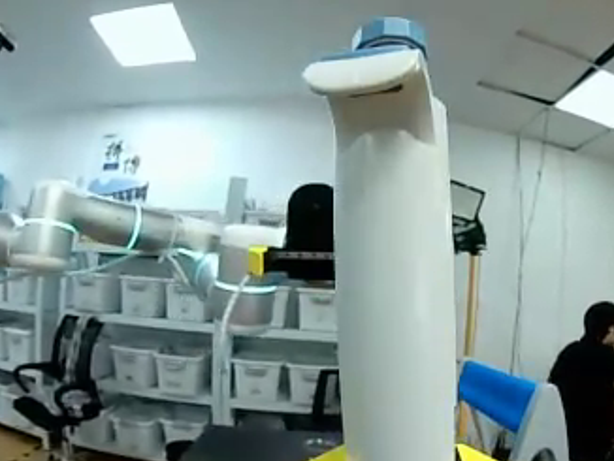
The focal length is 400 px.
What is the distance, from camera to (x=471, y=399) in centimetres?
54.2

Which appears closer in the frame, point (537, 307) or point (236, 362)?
point (236, 362)

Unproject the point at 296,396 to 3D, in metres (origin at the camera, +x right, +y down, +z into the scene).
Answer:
(-0.084, 0.904, 2.077)

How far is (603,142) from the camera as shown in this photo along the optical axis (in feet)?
8.479

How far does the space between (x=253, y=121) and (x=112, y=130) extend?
1262 mm

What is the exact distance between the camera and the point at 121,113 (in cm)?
308.1

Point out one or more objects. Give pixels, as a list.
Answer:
- pipette (396, 335)

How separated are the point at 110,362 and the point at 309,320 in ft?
4.484

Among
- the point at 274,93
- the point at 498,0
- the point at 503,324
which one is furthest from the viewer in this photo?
the point at 274,93

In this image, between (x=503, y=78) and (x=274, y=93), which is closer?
(x=503, y=78)

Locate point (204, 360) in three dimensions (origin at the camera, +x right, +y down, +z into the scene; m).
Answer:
(-0.631, 0.725, 2.210)

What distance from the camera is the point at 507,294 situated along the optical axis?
2648 mm

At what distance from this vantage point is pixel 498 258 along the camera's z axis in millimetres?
2708

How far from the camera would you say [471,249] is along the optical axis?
2.288 m

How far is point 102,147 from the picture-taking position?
3036mm

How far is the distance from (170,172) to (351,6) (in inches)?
70.36

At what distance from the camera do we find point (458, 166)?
2.867 meters

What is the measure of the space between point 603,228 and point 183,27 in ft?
11.670
